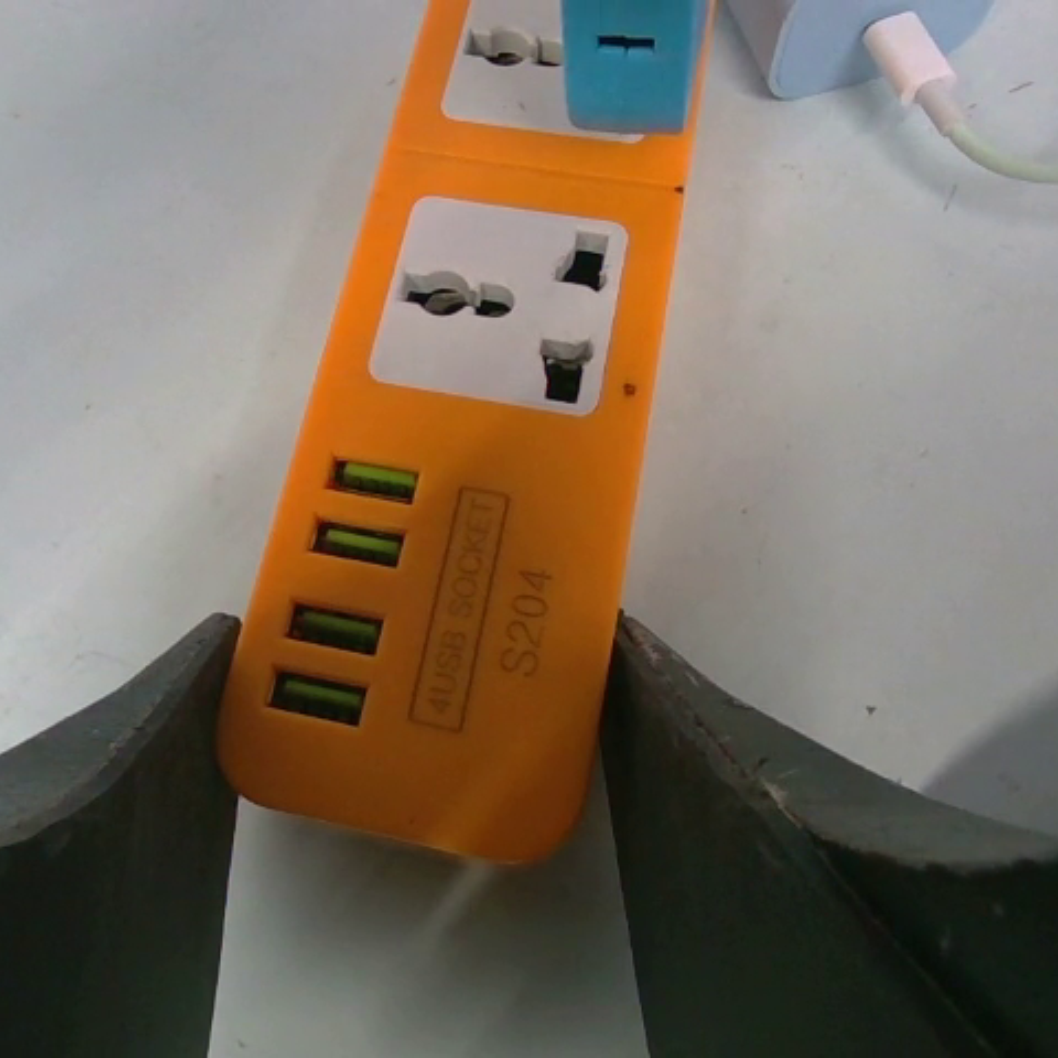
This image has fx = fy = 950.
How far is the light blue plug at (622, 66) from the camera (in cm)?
13.9
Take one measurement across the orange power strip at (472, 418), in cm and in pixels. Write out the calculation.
Physical size ≈ 4.8 cm
Opposite edges: (317, 380), (640, 460)
Size in pixels = √((640 − 317)² + (460 − 380)²) = 333 px
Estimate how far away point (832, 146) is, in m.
0.184
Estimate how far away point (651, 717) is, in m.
0.112
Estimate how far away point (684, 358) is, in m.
0.171
